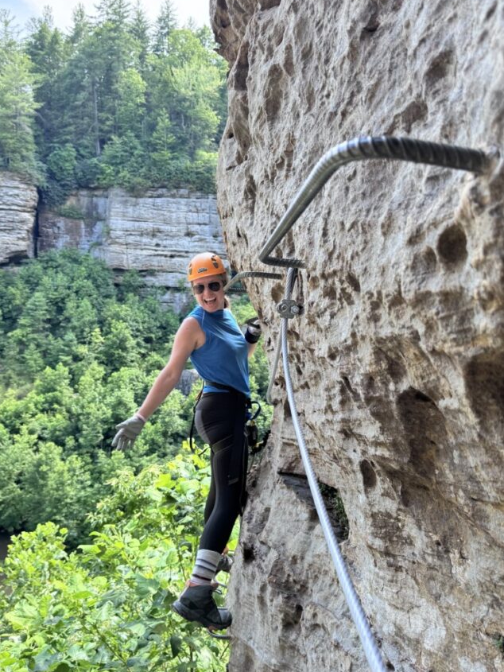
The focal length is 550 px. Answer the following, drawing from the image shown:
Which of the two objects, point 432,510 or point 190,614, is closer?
point 432,510

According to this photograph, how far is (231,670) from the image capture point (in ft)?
8.19

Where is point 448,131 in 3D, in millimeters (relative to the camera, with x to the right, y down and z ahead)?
(367, -381, 1010)

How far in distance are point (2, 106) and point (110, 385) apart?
16.4 meters

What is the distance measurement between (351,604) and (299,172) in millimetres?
1324

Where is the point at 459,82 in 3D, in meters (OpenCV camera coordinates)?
(0.38, -0.47, 0.99)

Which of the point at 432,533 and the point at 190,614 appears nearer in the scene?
the point at 432,533

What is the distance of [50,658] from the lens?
237 cm

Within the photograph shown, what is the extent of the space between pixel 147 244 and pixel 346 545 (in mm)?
24622

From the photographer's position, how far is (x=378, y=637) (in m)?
1.66

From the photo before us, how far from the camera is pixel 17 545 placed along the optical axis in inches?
264

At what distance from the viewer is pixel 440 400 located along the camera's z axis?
3.93 feet

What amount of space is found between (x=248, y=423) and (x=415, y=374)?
1.86 metres

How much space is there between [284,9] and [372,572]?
2.00 m

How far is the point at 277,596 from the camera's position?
7.37 feet

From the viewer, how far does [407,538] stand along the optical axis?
157cm

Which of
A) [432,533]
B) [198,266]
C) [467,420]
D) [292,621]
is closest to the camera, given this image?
[467,420]

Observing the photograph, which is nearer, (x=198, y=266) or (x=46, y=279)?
(x=198, y=266)

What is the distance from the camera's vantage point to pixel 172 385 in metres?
2.48

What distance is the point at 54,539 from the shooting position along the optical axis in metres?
6.18

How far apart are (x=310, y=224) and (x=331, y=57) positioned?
505mm

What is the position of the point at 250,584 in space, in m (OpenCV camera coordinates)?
(0.00, 1.10, 2.46)

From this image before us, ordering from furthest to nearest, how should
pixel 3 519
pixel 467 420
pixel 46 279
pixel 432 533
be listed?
pixel 46 279 → pixel 3 519 → pixel 432 533 → pixel 467 420
